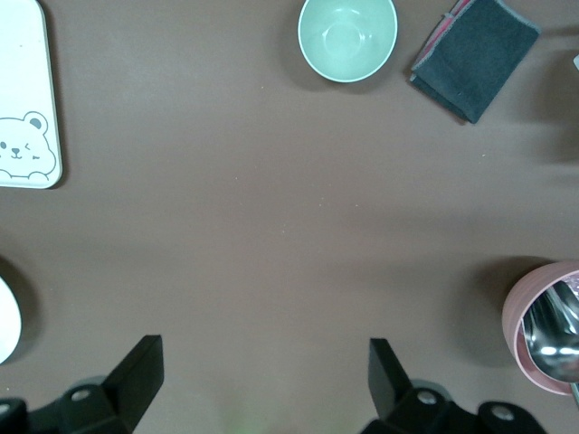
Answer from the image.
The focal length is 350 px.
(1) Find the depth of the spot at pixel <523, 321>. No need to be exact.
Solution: 501 mm
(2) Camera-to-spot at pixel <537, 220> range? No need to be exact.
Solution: 521 mm
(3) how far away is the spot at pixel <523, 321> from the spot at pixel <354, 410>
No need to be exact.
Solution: 312 mm
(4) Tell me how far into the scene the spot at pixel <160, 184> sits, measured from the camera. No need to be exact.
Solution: 522 mm
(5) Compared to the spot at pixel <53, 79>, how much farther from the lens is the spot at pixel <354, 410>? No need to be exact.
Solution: 117 mm
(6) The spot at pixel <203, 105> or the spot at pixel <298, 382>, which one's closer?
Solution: The spot at pixel <203, 105>
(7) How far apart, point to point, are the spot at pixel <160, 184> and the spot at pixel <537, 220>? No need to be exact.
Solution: 568 mm
